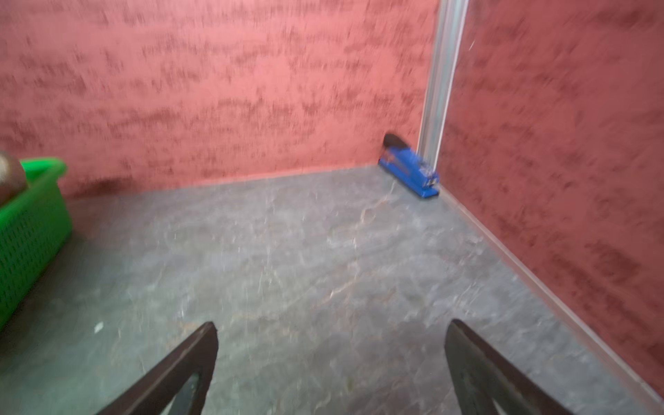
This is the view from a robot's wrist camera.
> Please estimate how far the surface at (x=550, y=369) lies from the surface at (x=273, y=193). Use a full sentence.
The distance separating the surface at (x=550, y=369) and the surface at (x=273, y=193) is roughly 39.3 centimetres.
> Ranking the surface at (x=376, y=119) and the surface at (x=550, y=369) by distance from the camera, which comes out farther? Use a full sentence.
Ranking the surface at (x=376, y=119) and the surface at (x=550, y=369) by depth, the farther comes out as the surface at (x=376, y=119).
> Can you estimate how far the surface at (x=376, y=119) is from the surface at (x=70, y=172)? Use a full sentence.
The surface at (x=70, y=172) and the surface at (x=376, y=119) are 61.4 centimetres apart.
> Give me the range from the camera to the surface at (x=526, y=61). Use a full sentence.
The estimated depth of the surface at (x=526, y=61) from the camera is 29.0 centimetres.
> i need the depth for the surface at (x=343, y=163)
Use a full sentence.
Along the camera's viewing axis, the surface at (x=343, y=163) is 51.8 centimetres out.
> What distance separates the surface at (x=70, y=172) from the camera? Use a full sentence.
The range from the camera to the surface at (x=70, y=172) is 45.5 centimetres.
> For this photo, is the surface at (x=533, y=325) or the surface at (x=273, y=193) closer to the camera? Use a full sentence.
Of the surface at (x=533, y=325) and the surface at (x=273, y=193), the shallower in depth is the surface at (x=533, y=325).
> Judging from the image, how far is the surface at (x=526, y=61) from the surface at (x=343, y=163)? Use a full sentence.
A straight line from the surface at (x=526, y=61) to the surface at (x=343, y=163) would be 32.3 centimetres long.
